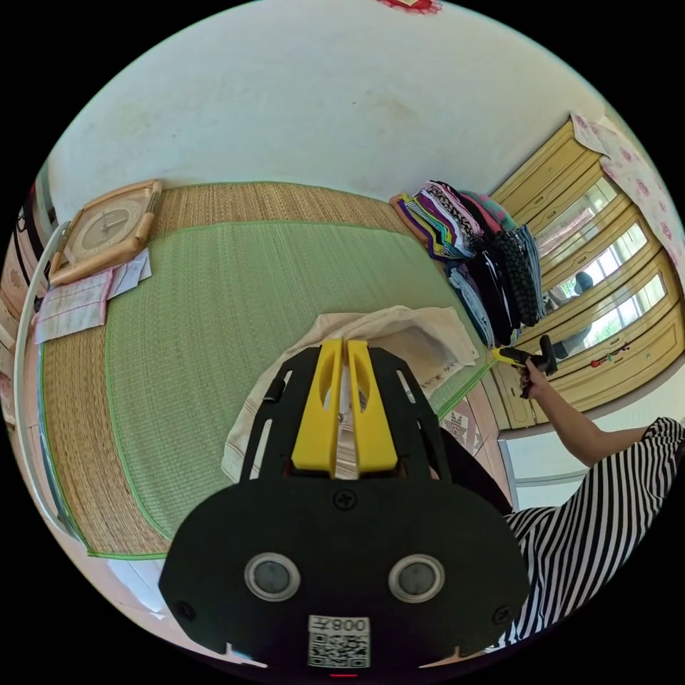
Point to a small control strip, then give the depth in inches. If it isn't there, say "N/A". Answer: N/A
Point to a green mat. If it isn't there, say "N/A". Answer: (214, 299)
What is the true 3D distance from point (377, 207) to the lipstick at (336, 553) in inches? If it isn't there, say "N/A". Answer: N/A
